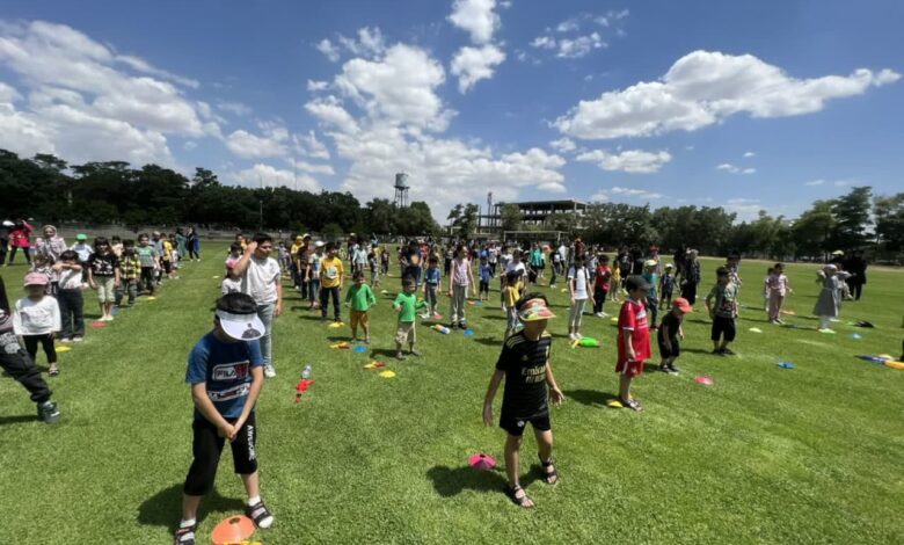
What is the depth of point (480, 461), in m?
4.680
